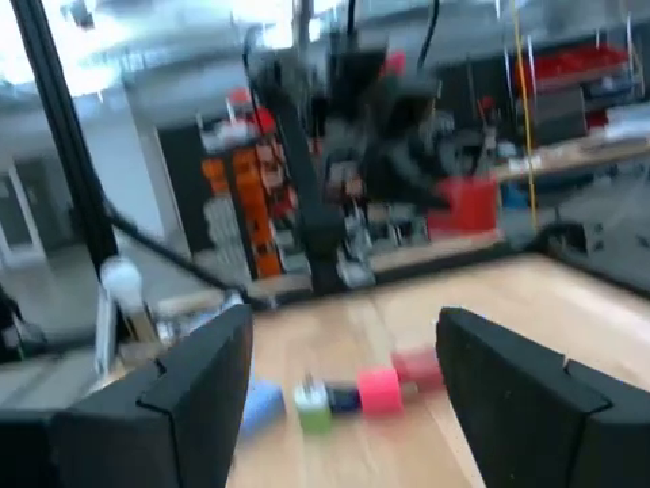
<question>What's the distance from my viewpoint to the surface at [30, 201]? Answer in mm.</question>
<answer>4795 mm</answer>
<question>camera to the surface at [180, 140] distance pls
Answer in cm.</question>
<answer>451.8 cm</answer>
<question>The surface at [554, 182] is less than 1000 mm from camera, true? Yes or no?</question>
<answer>no</answer>
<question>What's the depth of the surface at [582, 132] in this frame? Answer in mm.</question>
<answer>3242 mm</answer>
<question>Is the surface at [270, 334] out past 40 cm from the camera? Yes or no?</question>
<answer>yes</answer>
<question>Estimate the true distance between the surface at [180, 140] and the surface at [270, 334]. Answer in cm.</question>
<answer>429.0 cm</answer>
